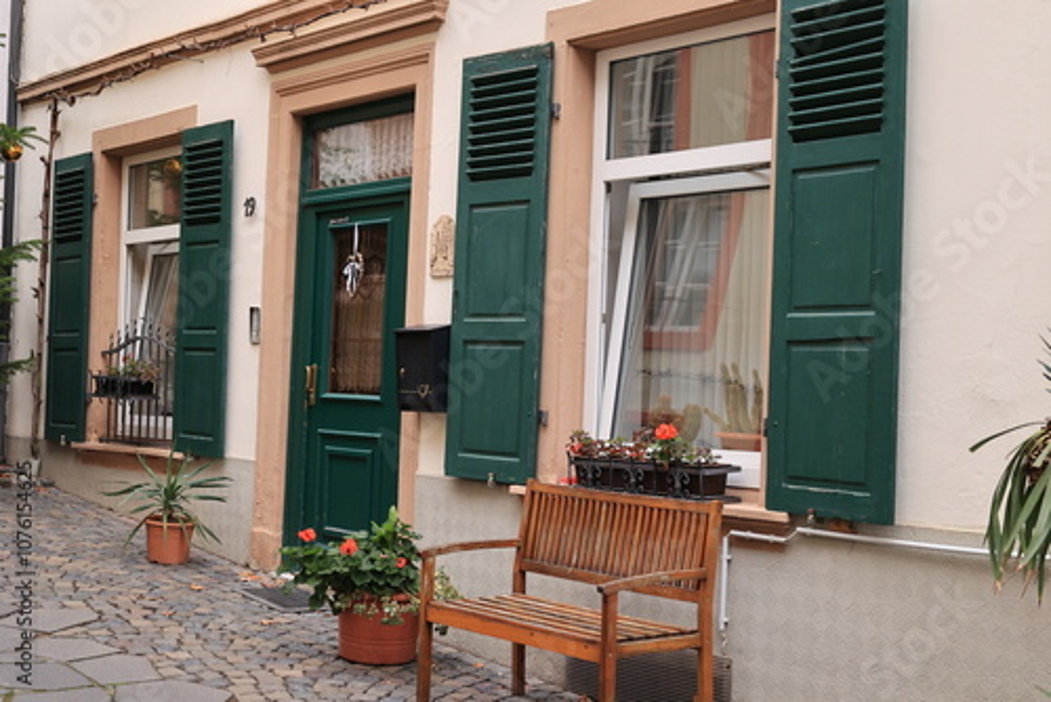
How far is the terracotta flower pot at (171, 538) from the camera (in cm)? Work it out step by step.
Opposite edges: (145, 530), (193, 530)
True size ≈ 27.7 cm
Size in pixels = 193 − 145 = 48 px
Focal length ≈ 1310 px
Distance = focal length × true size / size in pixels = 1310 × 27.7 / 48 = 756.0 cm
